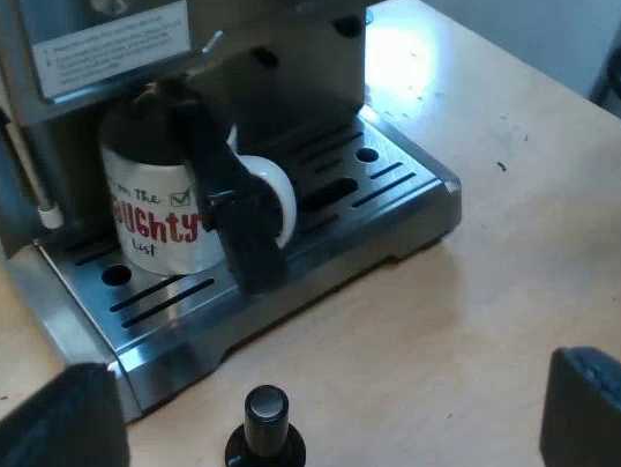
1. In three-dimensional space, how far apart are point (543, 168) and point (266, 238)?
About 16.9 in.
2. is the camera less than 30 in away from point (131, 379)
yep
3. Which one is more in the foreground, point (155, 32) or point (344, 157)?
Point (155, 32), I think.
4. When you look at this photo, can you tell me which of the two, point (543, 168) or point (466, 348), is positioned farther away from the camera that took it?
Point (543, 168) is further.
